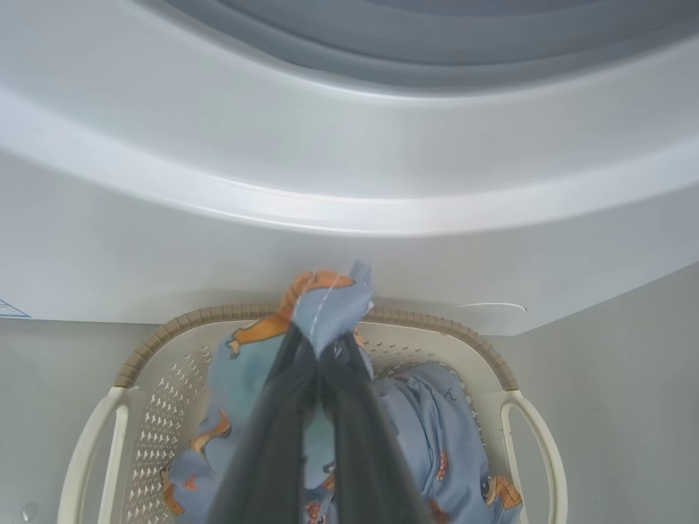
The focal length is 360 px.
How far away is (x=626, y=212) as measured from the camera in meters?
0.200

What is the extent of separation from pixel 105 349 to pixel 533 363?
0.487 m

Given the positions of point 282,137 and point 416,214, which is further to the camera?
point 416,214

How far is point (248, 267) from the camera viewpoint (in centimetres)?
22.9

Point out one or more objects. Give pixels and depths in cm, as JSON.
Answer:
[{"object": "basket", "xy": [439, 327], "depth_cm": 29.6}]

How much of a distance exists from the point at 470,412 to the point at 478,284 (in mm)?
100

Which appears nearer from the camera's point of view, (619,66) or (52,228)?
(619,66)

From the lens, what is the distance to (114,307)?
0.282 m

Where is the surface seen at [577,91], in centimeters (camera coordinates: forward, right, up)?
(14.7, 9.2, 6.9)

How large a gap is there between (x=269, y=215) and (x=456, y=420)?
208 mm

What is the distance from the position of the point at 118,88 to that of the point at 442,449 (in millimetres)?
286

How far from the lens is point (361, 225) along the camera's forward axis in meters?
0.204

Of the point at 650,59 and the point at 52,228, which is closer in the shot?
the point at 650,59

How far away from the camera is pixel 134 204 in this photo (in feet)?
0.532

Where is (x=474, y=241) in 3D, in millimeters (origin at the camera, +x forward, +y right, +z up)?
(219, 74, 12)

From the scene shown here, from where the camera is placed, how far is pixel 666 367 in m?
0.531

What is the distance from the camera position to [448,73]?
5.27 inches

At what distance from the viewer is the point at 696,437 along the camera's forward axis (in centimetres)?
49.0
